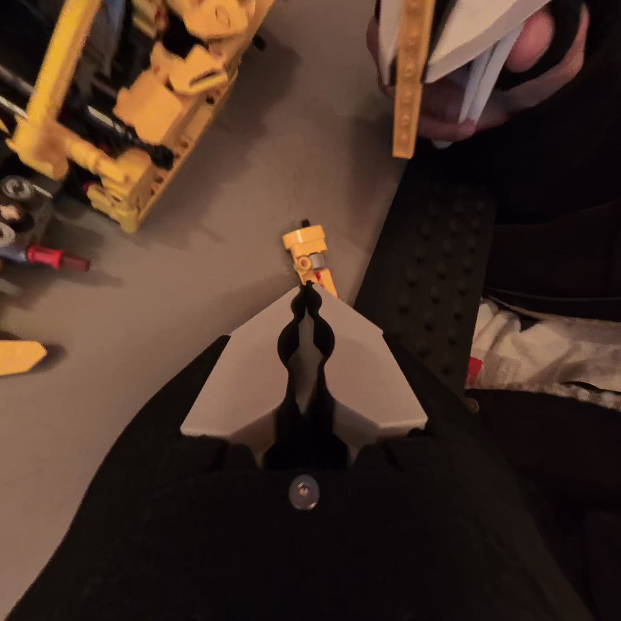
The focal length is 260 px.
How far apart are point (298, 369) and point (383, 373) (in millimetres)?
82

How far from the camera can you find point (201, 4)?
10.2 cm

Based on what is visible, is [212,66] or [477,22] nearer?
[477,22]

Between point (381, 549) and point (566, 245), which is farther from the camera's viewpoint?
point (566, 245)

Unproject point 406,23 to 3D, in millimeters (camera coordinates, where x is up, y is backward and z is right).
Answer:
(82, -75, 27)

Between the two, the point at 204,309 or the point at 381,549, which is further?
the point at 204,309

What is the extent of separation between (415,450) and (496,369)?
0.872 ft

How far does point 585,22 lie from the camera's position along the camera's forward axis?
0.366ft

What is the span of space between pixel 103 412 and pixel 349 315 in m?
0.110

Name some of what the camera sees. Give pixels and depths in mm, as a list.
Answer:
- black studded plate (433,285): 193 mm
- large yellow Lego model (141,111): 92 mm
- grey table (188,319): 129 mm
- yellow panel (20,356): 93 mm
- small yellow sub-assembly (307,250): 146 mm
- red pin (50,258): 92 mm

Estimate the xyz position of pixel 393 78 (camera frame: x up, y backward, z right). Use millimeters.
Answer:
(77, -87, 27)

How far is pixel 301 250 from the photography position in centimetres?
14.5

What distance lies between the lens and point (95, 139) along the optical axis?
8.6cm

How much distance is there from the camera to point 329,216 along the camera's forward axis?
0.598 ft

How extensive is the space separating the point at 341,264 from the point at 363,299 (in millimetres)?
30

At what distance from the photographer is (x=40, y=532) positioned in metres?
0.095

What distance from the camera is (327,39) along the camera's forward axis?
7.95 inches

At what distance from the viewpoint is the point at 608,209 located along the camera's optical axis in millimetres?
209
